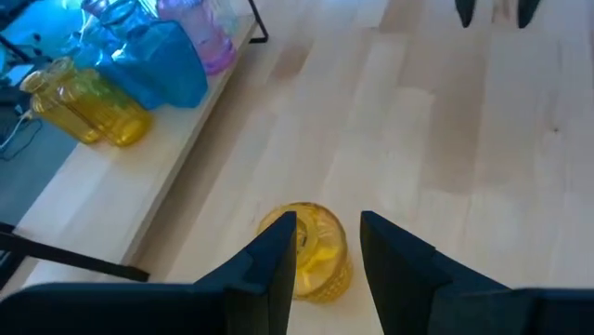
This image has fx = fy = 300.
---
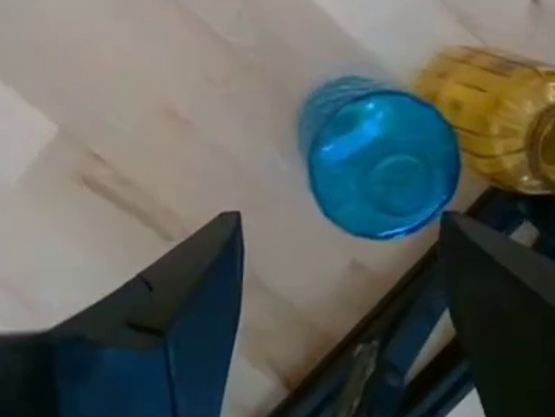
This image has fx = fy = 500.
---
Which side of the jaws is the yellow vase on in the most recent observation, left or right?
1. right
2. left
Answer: 1
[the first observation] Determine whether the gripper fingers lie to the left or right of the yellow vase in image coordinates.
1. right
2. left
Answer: 1
